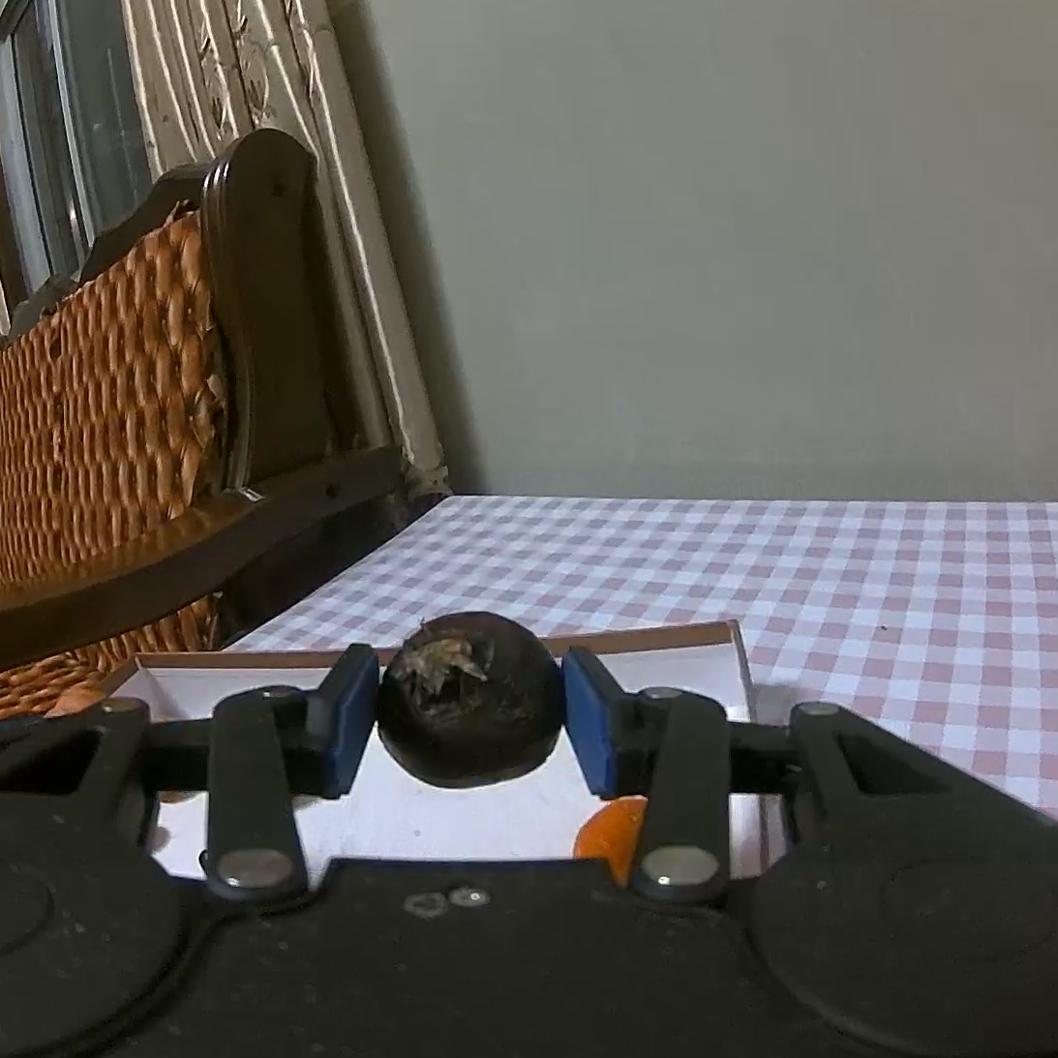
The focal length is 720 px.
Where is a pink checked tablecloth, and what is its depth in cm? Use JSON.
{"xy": [924, 609], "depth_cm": 31.9}
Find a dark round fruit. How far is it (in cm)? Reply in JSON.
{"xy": [471, 710], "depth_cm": 12.6}
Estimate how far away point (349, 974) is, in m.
0.044
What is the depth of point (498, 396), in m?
0.695
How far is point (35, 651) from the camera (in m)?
0.419
